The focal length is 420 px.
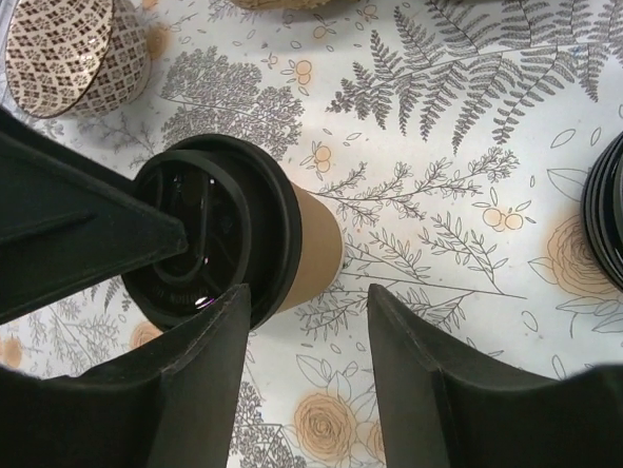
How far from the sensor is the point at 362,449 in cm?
23.2

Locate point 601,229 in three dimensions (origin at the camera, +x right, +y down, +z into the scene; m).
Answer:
(0.105, -0.002, 0.148)

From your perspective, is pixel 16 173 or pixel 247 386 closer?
pixel 16 173

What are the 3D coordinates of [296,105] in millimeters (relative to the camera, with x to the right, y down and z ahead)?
(-10, -82, 268)

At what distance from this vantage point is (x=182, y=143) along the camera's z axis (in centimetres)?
17.8

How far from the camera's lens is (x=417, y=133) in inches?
9.16

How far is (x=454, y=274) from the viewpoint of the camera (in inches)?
8.59

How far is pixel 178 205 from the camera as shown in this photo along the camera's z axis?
0.549ft

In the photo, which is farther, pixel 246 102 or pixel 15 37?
pixel 15 37

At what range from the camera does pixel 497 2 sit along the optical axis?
0.22 metres

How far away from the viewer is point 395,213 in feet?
0.77

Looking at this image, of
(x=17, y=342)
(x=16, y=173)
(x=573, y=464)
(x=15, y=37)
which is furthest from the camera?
(x=17, y=342)

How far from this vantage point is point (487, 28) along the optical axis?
221 millimetres

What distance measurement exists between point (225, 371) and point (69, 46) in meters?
0.34

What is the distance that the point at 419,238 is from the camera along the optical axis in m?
0.23

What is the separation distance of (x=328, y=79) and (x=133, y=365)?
0.733 ft

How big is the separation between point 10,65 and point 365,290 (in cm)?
30.9

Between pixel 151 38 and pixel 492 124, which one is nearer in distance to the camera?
pixel 492 124

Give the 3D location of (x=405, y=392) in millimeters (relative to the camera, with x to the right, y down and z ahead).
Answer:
(20, 34, 88)

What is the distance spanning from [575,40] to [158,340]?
231mm

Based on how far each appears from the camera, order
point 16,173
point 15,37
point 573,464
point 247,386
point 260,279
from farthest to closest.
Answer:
point 15,37 > point 247,386 > point 260,279 > point 16,173 > point 573,464

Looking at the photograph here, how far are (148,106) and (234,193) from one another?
21.9cm

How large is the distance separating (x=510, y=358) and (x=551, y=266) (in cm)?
5.0
